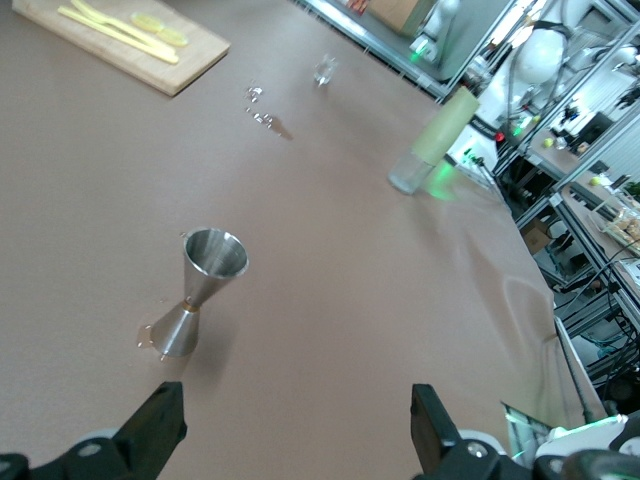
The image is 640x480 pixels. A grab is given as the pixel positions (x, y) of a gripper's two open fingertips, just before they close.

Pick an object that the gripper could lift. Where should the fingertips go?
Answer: [[162, 255], [245, 295]]

